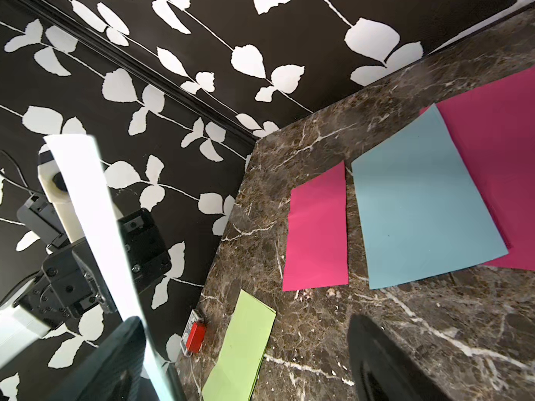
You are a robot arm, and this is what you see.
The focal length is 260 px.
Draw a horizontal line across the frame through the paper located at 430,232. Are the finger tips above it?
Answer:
No.
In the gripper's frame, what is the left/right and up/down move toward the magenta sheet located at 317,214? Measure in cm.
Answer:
Right 13.5 centimeters / down 18.6 centimeters.
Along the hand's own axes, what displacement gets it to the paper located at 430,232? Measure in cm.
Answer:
Right 21.7 centimeters / down 10.1 centimeters / forward 18.3 centimeters.
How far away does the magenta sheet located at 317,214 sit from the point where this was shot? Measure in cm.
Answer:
48.1 centimeters.
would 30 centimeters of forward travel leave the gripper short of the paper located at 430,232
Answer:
No.
